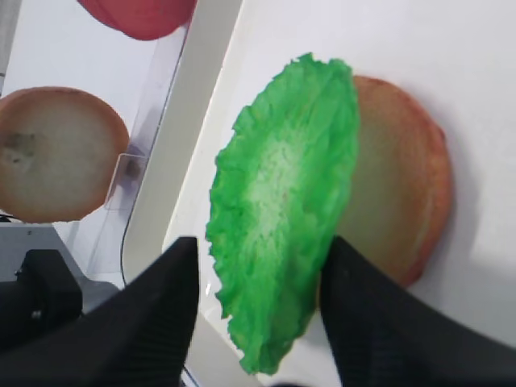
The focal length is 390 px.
**Question:** What's the fingertip-to-target distance if the target is the lettuce located at x=279, y=201? (Unit: meters) Return JSON.
**Answer:** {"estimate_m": 0.020}

